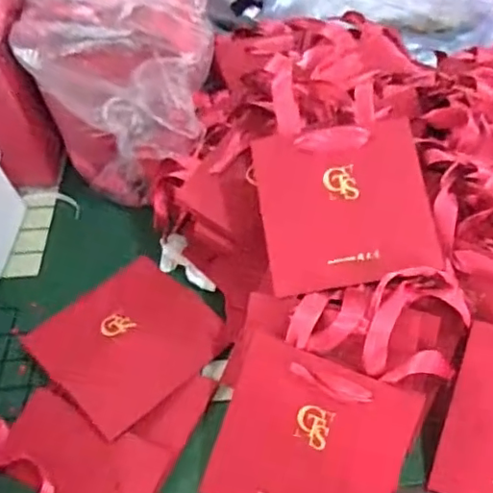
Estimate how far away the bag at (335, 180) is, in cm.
48.1
